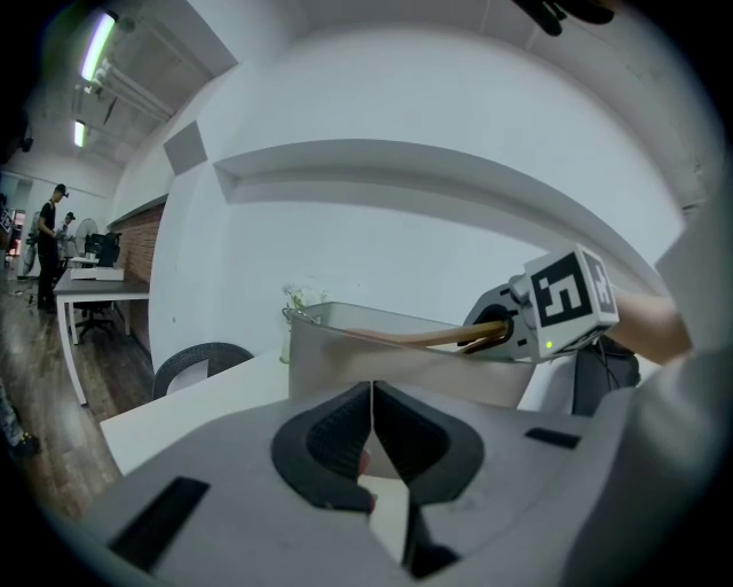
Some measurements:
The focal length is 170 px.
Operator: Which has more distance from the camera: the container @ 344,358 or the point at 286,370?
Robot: the point at 286,370
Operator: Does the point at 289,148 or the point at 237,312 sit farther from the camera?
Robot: the point at 237,312
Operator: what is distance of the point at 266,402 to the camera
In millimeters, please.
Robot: 307 mm
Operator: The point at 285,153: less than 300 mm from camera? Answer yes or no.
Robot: no
